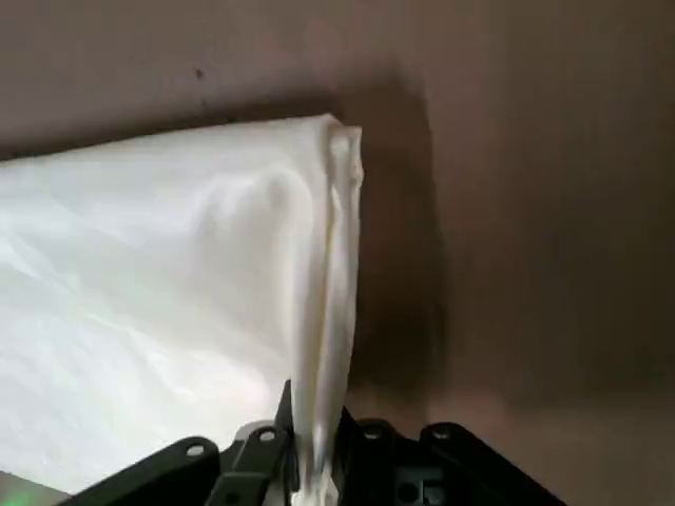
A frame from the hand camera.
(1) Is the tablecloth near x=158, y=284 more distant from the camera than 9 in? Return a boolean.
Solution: False
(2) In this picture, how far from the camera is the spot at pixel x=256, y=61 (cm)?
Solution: 9.9 cm.
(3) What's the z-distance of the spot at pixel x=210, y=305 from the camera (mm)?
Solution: 128 mm.
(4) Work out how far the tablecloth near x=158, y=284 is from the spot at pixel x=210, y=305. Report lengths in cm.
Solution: 1.9 cm.
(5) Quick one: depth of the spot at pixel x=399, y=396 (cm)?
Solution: 14.2 cm.
